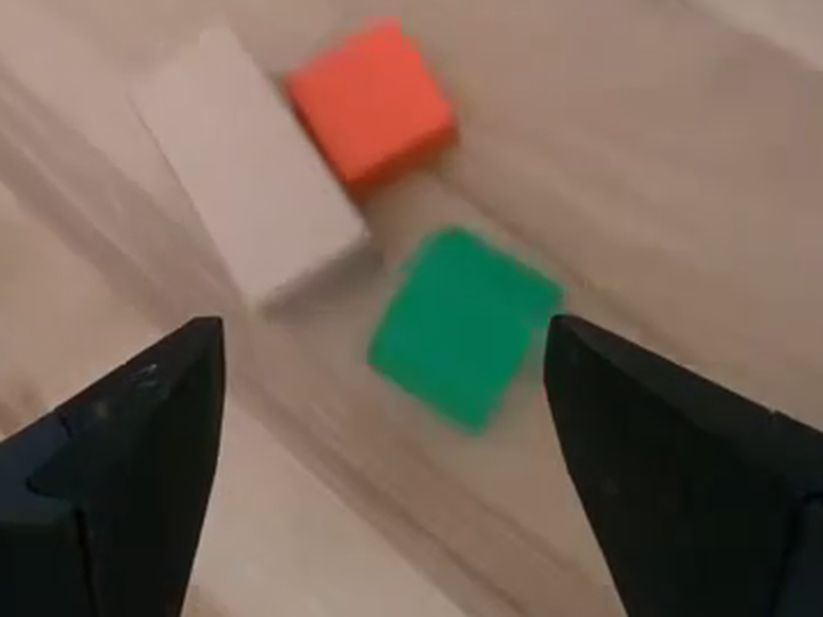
1. In the horizontal range covered by the green block at 475,303 and the plain tan wooden block at 276,212, is the green block at 475,303 at the left or right end?
right
2. After a 90-degree clockwise rotation of the image, is the plain tan wooden block at 276,212 positioned above or below the green block at 475,303?
above
